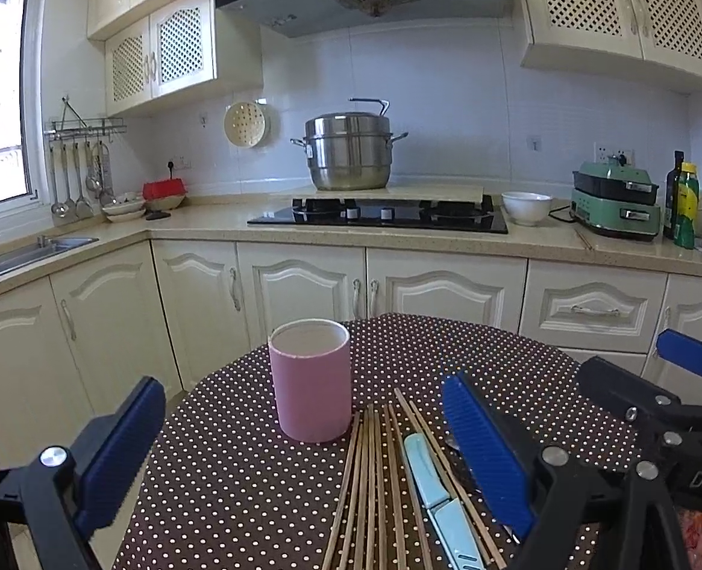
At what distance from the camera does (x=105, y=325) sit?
94.8 cm

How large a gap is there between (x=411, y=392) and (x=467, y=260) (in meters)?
0.489

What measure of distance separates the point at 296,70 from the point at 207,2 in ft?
1.433

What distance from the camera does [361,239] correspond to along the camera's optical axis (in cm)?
85.6

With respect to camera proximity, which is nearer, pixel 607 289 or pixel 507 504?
pixel 507 504

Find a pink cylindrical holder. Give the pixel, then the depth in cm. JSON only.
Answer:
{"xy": [311, 381], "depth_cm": 31.0}

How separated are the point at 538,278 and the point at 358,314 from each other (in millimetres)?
451

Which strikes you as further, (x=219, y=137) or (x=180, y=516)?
(x=219, y=137)

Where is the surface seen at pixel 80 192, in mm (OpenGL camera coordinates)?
(-1134, 396, -1226)

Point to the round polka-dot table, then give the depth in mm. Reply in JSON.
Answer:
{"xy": [510, 357], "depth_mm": 434}

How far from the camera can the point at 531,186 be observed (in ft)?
3.730

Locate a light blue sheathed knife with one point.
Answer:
[444,513]

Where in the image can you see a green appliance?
(616, 200)

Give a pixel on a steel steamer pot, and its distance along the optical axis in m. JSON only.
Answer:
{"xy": [351, 146], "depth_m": 0.959}

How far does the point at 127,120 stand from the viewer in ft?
4.507

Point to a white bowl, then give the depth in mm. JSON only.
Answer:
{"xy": [526, 206], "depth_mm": 874}

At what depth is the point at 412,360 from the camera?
0.443 metres

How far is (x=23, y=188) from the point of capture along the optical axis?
999mm

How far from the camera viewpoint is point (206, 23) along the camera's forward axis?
982 mm

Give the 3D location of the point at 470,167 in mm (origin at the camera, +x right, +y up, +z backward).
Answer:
(418, 398, -1182)

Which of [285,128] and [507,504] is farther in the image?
[285,128]

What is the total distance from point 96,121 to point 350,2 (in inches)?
46.59

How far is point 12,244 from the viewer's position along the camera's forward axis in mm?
953
